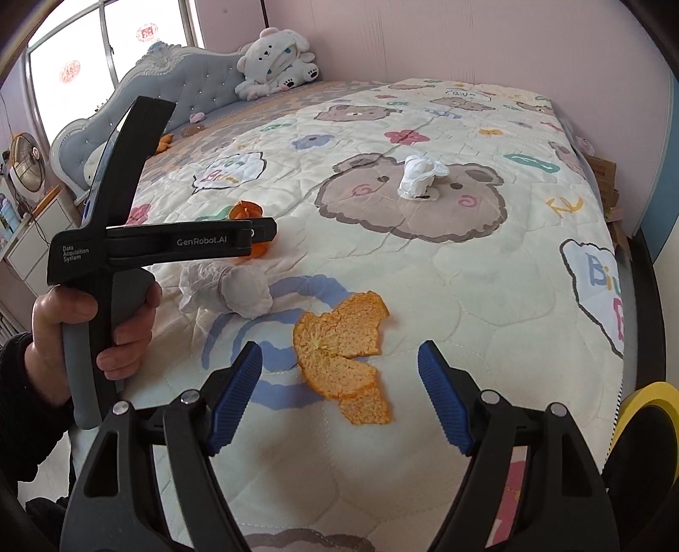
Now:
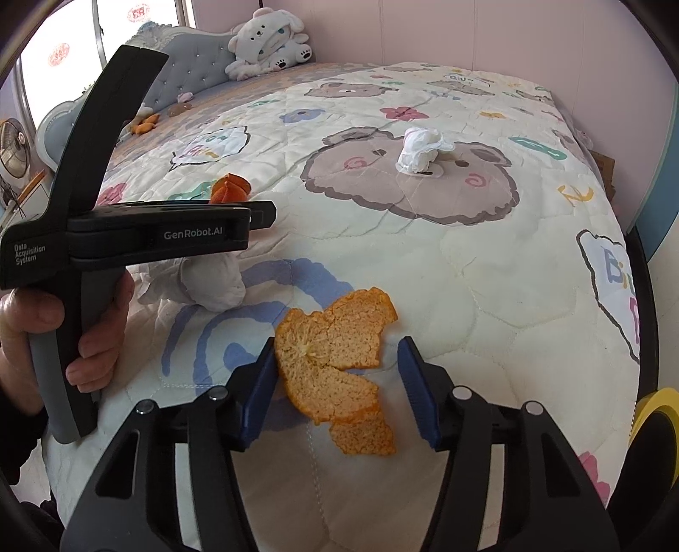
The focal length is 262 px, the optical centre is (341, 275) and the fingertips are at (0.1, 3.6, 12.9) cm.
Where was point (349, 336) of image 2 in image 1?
[354, 331]
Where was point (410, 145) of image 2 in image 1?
[408, 173]
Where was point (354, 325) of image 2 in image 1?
[357, 322]
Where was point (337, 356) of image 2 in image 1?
[344, 347]
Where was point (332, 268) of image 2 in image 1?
[342, 281]
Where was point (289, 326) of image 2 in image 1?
[303, 326]
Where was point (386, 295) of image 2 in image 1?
[379, 297]
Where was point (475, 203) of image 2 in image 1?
[465, 222]
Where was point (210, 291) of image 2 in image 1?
[244, 301]
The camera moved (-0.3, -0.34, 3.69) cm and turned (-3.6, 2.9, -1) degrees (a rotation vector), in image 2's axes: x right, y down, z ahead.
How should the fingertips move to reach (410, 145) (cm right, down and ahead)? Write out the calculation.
Same point in image 1: (408, 173)
Lens distortion: too large to triangulate
Depth by eye ≈ 20.2 cm
Right of the camera ≈ 6.0 cm
Down from the camera ≈ -11.4 cm
From the fingertips = (right, down, depth) - fingertips = (6.0, -11.4, 20.2) - (0.1, 3.6, 12.9) = (5.9, -15.0, 7.3) cm
Would the fingertips close on that exact spot? no
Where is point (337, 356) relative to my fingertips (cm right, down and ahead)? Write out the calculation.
Same point in image 1: (344, 347)
Lens distortion: small
With the camera's turn undone = (344, 347) rotated by (3.6, -2.9, 1) degrees = (330, 330)
Disparity in y = 330 - 356 = -26 px
Pixels from centre = 330 - 275 = 55 px
Depth = (focal length * move down - pixels from centre * move ahead) / disparity = (262 * (-0.34) - 55 * 3.69) / (-26) = (-89.08 - 202.95) / (-26) = -292.03 / (-26) = 11.2 cm
Right of the camera = (x - centre x) * depth / focal length = (337 - 341) * 11.2 / 262 = -0.2 cm
Down from the camera = (y - centre y) * depth / focal length = (356 - 275) * 11.2 / 262 = 3.5 cm
From the fingertips = (right, down, depth) - fingertips = (-0.2, 3.5, 11.2) - (0.1, 3.6, 12.9) = (-0.3, -0.1, -1.7) cm
Would the fingertips close on that exact spot? yes
